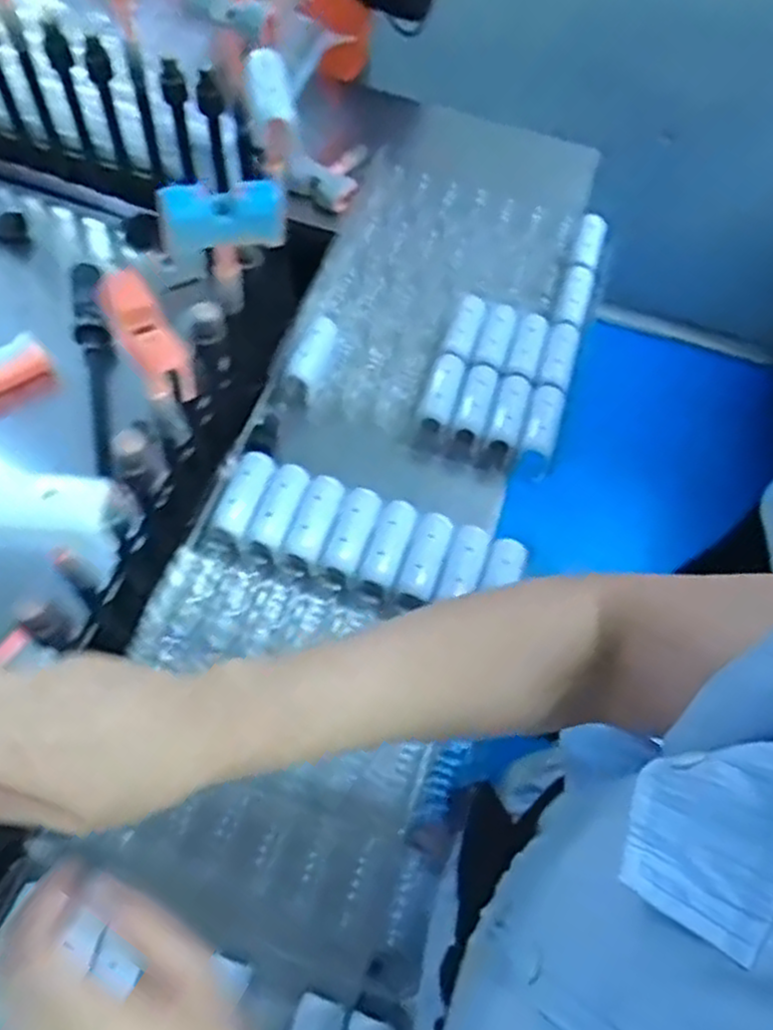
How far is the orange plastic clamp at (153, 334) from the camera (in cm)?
41.7
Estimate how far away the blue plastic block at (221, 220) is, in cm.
47.6
